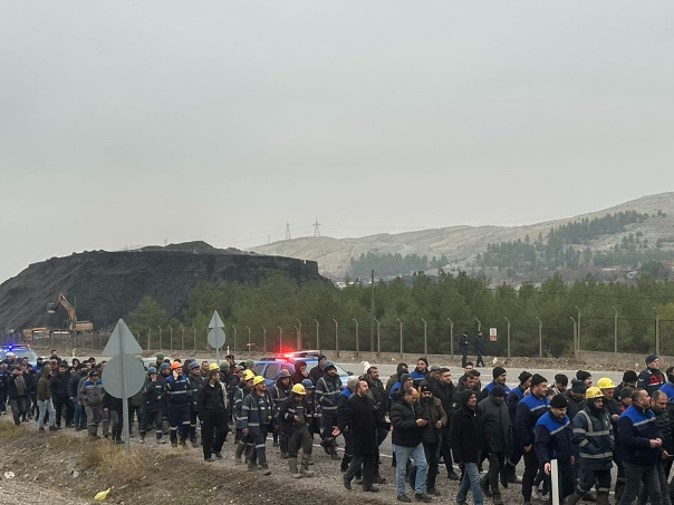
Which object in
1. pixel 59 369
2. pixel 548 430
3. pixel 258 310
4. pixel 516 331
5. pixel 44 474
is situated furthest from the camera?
pixel 258 310

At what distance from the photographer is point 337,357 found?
6020 cm

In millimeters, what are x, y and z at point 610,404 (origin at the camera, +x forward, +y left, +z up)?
(12542, -3654, -2026)

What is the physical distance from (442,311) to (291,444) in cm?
4405

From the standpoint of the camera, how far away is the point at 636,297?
5552cm

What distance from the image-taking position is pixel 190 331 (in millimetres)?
80086

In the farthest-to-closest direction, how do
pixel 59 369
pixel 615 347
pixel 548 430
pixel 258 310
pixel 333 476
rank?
pixel 258 310, pixel 615 347, pixel 59 369, pixel 333 476, pixel 548 430

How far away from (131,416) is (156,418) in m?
0.68

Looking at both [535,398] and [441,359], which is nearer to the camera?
[535,398]

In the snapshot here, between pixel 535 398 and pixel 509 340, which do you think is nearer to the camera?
pixel 535 398

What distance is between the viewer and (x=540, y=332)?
47.8 meters

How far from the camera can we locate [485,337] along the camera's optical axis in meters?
56.1

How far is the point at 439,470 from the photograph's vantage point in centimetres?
1697

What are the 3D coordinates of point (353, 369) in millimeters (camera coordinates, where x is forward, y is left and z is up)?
(41120, -716, -5084)

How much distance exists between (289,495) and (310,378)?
11.2ft

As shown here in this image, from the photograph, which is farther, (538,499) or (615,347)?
(615,347)

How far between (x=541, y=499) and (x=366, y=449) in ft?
9.62

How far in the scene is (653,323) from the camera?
46856 millimetres

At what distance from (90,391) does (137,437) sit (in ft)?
5.32

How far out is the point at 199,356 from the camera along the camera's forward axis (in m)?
70.0

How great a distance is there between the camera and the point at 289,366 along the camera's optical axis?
72.9 ft

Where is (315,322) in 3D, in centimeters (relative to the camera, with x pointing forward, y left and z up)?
(6527, 146, -484)

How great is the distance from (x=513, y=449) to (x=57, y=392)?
16385mm
